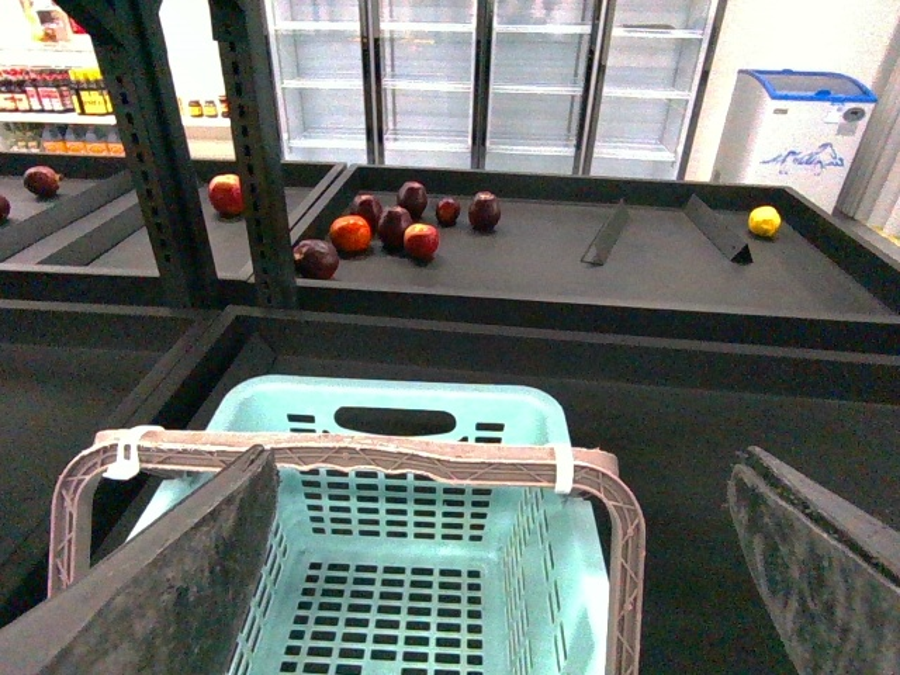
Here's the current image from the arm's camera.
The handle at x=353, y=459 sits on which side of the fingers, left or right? Going by the photo, left.
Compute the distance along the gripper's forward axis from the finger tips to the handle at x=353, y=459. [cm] 14.1 cm from the fingertips.
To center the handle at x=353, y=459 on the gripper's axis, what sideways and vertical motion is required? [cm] It's 5.7 cm to the left and 12.4 cm down in the gripper's frame.
